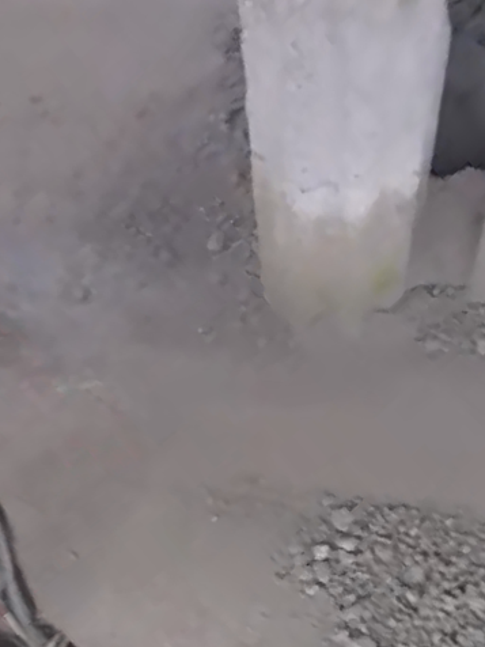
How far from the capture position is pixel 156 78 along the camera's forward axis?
179.6 centimetres

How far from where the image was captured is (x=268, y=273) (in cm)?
121.7

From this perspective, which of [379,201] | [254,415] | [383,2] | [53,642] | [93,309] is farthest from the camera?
[93,309]

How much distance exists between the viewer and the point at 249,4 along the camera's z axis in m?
0.870

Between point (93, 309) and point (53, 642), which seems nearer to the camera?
point (53, 642)

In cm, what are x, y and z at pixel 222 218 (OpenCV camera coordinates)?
(-3.3, -17.8, 141.1)

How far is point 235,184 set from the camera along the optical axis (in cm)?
147.2

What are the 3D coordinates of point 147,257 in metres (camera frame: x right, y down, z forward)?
(-0.157, -0.107, 1.374)

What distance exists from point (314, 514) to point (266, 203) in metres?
0.414

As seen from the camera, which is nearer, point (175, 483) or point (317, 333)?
point (175, 483)

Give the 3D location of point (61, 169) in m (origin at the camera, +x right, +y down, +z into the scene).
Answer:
(-0.332, -0.281, 1.555)

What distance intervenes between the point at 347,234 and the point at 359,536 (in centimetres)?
39.5

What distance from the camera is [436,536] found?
0.992 metres

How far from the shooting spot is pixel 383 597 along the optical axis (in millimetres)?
944

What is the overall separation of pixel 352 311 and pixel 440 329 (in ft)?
0.457

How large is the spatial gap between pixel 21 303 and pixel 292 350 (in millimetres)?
438

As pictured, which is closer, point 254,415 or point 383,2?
point 383,2

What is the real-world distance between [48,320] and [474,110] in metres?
0.797

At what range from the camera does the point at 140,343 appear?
125.9cm

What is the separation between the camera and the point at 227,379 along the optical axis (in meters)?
1.195

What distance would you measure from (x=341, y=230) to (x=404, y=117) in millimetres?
177

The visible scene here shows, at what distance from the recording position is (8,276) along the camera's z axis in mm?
1345

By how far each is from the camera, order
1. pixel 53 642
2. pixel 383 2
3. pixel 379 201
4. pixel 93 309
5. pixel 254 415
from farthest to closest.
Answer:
1. pixel 93 309
2. pixel 254 415
3. pixel 379 201
4. pixel 383 2
5. pixel 53 642
